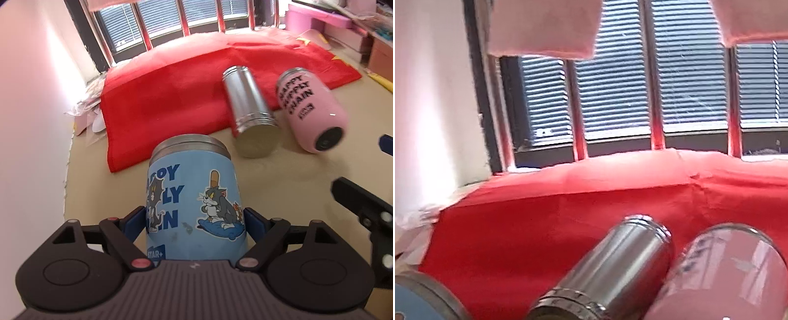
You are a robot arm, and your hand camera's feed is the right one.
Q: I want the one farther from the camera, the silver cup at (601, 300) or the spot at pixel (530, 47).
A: the spot at pixel (530, 47)
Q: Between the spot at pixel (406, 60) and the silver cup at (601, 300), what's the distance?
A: ~595 millimeters
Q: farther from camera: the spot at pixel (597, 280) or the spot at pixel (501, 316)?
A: the spot at pixel (501, 316)
